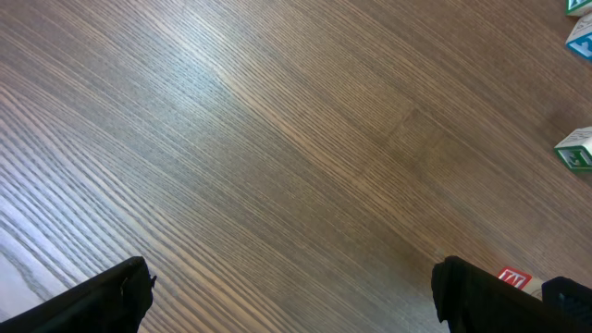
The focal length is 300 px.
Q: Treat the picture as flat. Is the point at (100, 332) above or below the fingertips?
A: Below
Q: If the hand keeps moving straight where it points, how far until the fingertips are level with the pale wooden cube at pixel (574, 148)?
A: 181 millimetres
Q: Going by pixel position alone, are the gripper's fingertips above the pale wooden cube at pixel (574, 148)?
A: No
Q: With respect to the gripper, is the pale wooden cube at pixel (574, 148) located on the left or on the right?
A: Right
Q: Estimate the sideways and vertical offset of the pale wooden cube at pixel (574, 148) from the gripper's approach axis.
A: 253 millimetres right / 32 millimetres down
